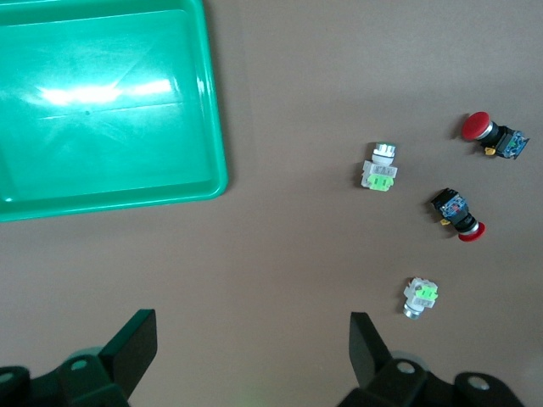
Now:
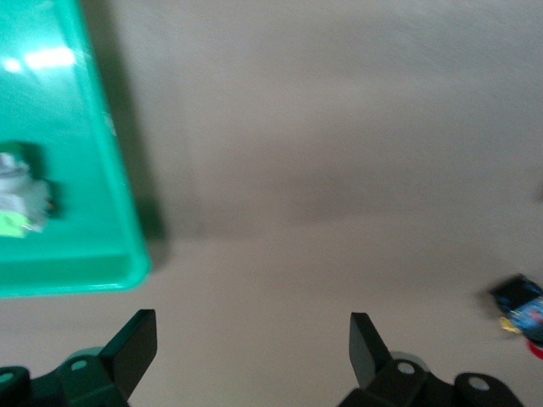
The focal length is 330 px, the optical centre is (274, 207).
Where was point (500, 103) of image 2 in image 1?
[415, 80]
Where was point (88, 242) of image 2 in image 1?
[184, 173]
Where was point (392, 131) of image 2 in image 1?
[360, 98]
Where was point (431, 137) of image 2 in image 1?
[381, 101]
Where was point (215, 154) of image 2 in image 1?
[263, 114]
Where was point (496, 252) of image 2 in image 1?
[430, 172]
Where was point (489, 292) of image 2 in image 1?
[430, 201]
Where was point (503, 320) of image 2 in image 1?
[441, 220]
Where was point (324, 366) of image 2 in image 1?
[331, 265]
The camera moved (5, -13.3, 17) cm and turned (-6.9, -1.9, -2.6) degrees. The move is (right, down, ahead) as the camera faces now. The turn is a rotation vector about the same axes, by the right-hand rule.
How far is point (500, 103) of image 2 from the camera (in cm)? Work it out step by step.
In image 1: (415, 80)
Lens distortion: small
Corrected for the turn = (415, 80) rotated by (6.9, 1.9, 2.6) degrees = (443, 37)
Shift in y = 37 - 103 = -66 px
Pixels from centre = 37 - 207 = -170 px
Depth = (focal length * move down - pixels from centre * move ahead) / shift = (330 * (-13.3) - (-170) * 17) / (-66) = (-4389 - (-2890)) / (-66) = -1499 / (-66) = 22.7 cm
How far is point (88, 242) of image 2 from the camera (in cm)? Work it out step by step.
In image 1: (184, 173)
Lens distortion: small
Corrected for the turn = (184, 173) rotated by (6.9, 1.9, 2.6) degrees = (196, 129)
Shift in y = 129 - 242 = -113 px
Pixels from centre = 129 - 207 = -78 px
Depth = (focal length * move down - pixels from centre * move ahead) / shift = (330 * (-13.3) - (-78) * 17) / (-113) = (-4389 - (-1326)) / (-113) = -3063 / (-113) = 27.1 cm
